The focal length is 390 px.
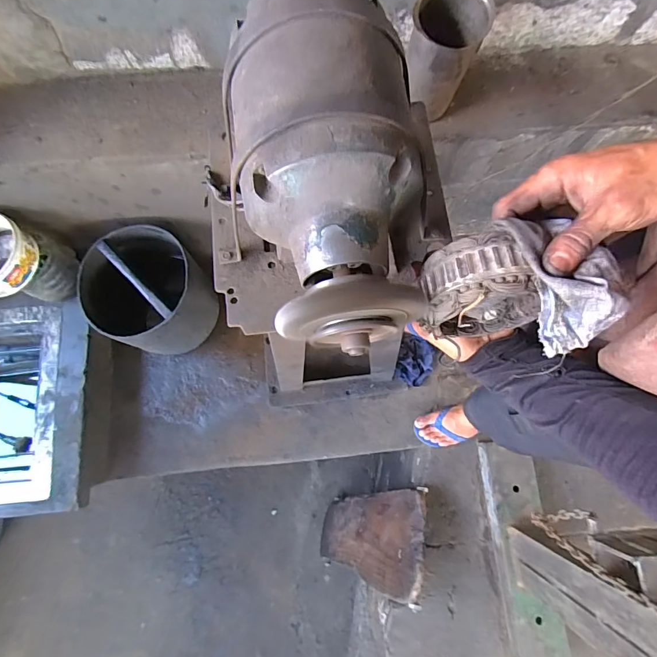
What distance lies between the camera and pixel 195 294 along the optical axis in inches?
42.48

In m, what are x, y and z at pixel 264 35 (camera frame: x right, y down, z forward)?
(-0.051, -0.232, 0.310)

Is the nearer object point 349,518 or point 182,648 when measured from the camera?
point 349,518

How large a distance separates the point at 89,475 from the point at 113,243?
66.4cm

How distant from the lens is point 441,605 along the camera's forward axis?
112.4 cm

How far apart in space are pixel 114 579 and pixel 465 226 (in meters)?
2.269

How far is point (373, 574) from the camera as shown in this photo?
125.3 cm

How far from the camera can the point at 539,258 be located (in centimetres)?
28.3

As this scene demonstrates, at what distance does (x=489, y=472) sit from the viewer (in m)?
1.141

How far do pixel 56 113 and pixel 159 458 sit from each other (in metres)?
0.938

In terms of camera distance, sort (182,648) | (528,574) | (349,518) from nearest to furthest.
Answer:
(528,574) → (349,518) → (182,648)

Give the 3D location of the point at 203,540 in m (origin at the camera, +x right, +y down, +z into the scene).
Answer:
(-0.618, 1.041, 1.937)

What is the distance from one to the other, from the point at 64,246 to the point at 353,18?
1178 millimetres

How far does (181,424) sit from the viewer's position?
123.2 cm

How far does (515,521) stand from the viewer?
3.581 ft

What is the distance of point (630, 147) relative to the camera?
277mm

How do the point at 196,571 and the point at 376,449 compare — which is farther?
the point at 196,571

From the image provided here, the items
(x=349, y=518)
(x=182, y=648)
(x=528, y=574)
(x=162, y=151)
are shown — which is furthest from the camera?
(x=182, y=648)

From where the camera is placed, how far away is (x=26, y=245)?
98.4 cm

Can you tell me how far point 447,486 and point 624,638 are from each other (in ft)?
1.761

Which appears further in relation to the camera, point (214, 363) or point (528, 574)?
point (214, 363)

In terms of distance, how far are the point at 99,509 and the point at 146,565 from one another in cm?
36.1

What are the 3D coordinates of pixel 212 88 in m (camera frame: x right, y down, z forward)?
(-0.256, -0.527, 0.857)
